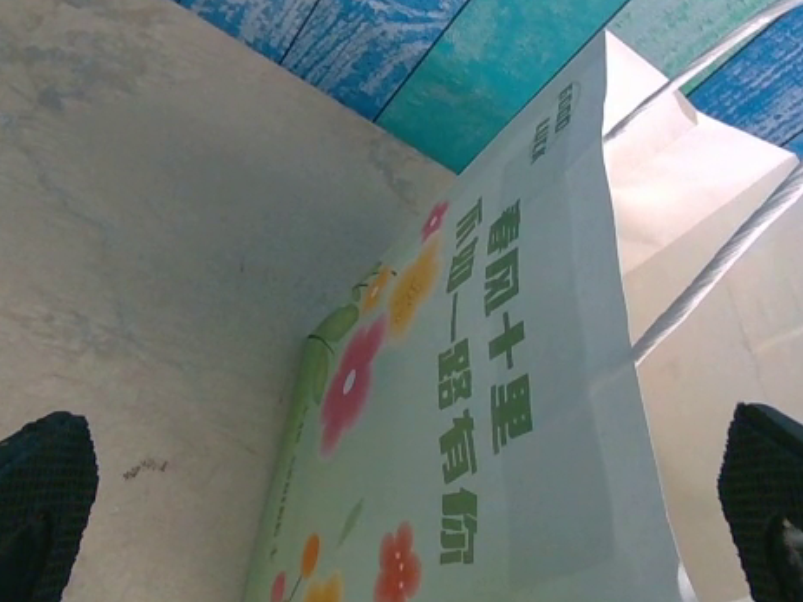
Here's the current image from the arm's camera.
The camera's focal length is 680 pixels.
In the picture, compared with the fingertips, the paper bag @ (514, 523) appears lower.
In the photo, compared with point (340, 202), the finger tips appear lower.
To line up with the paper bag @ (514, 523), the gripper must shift right.
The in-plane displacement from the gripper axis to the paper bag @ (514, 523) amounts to 2.7 centimeters to the right and 7.5 centimeters down.
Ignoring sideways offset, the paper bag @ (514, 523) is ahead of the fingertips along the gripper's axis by 4.6 centimeters.
